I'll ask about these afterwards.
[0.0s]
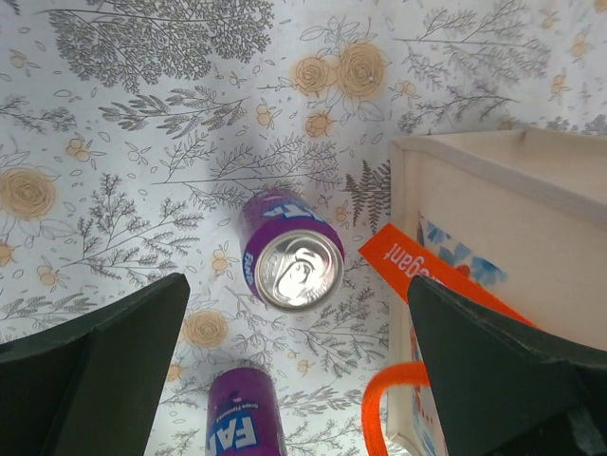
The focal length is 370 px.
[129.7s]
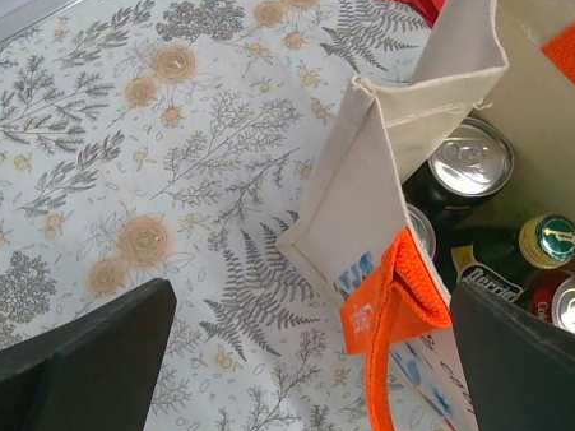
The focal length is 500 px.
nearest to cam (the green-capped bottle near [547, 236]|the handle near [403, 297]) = handle
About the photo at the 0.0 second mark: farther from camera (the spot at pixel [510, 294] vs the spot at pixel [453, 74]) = spot at pixel [453, 74]
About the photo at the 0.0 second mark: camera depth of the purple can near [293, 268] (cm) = 21.9
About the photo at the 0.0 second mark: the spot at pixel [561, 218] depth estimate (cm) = 18.0
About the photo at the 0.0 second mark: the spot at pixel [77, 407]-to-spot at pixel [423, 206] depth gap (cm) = 21.9
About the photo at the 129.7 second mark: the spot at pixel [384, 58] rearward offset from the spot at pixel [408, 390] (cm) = 8.6
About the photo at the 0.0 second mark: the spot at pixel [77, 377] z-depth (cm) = 7.6
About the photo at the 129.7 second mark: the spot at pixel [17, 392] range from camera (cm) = 7.5
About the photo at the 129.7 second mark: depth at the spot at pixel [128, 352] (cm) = 11.6
